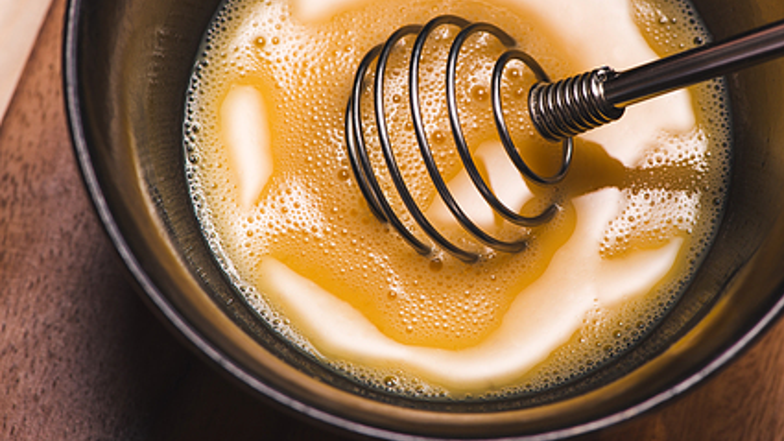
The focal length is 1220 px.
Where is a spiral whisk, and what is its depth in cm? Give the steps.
Location: (458, 137)
Edges: (410, 26), (476, 259)
Size in pixels = √((476 - 410)² + (259 - 26)²) = 242 px
Physical size ≈ 4.7 cm
Distance from the camera = focal length × physical size / size in pixels = 1220 × 4.7 / 242 = 23.7 cm
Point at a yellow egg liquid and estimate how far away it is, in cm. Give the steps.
Location: (321, 202)
Edges: (218, 13), (690, 275)
Size in pixels = √((690 - 218)² + (275 - 13)²) = 540 px
Physical size ≈ 11.2 cm
Distance from the camera = focal length × physical size / size in pixels = 1220 × 11.2 / 540 = 25.3 cm
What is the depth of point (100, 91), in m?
0.213
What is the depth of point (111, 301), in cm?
24.7
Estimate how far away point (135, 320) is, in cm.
24.6
